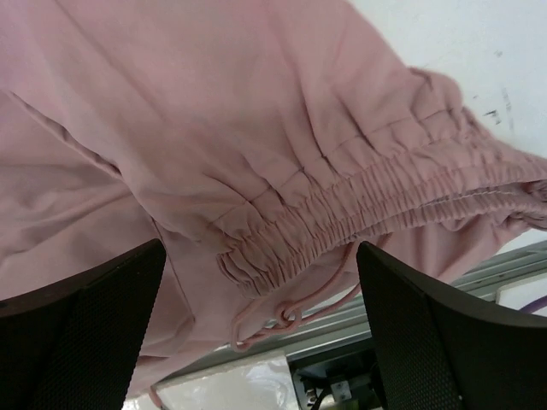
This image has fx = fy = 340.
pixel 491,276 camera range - 31 cm
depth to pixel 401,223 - 19 cm
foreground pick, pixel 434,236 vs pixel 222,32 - pixel 222,32
